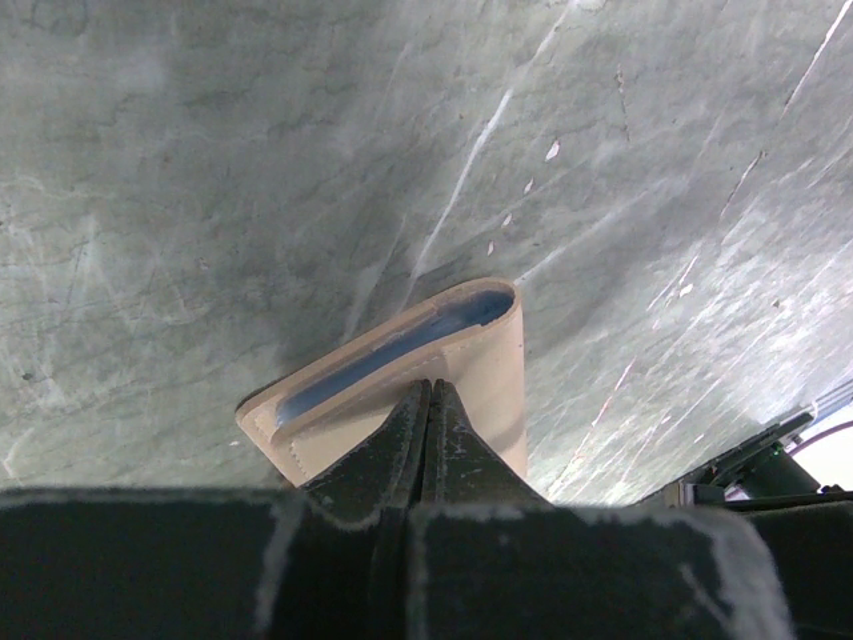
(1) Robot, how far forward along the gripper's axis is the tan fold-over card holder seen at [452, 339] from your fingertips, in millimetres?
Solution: ~8 mm
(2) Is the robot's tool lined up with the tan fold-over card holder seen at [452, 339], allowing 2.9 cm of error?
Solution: yes
